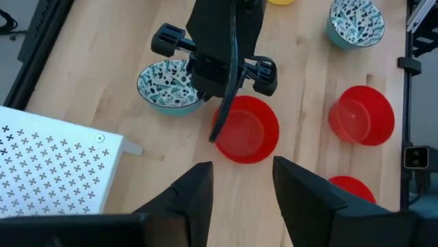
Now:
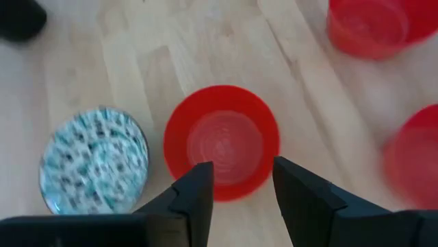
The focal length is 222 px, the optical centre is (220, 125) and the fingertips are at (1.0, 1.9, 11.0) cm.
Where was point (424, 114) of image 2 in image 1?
[345, 179]
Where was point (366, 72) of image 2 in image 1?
[334, 142]
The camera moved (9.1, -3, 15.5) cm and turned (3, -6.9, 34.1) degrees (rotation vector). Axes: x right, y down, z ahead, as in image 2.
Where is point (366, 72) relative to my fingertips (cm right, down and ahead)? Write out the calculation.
In image 1: (334, 142)
Lens distortion: small
With the camera's turn undone = (334, 142) rotated by (-3, 6.9, -34.1) degrees = (361, 75)
Disparity in x = 361 - 366 = -5 px, too small to triangulate
Depth ~ 27.0 cm
Right of the camera ~ 17.9 cm
Down from the camera ~ -6.5 cm
From the fingertips = (right, down, depth) - fingertips = (17.9, -6.5, 27.0) - (1.0, 1.9, 11.0) = (16.9, -8.4, 16.0) cm
Between the fingers? no
